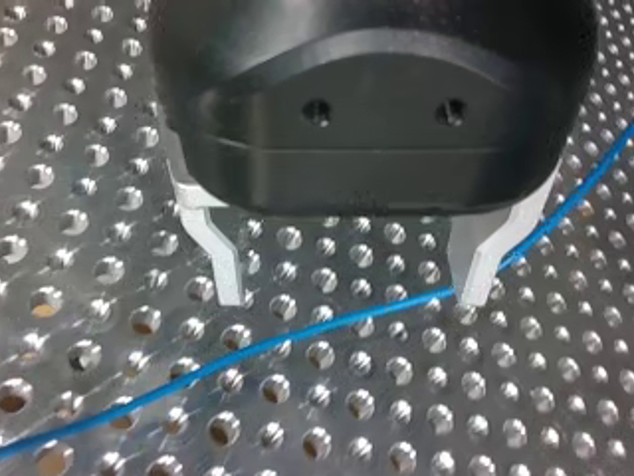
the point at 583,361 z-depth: 23 centimeters
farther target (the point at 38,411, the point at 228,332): the point at 228,332
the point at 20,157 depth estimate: 20 centimeters
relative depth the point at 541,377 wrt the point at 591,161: -9 centimeters
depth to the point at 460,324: 22 centimeters
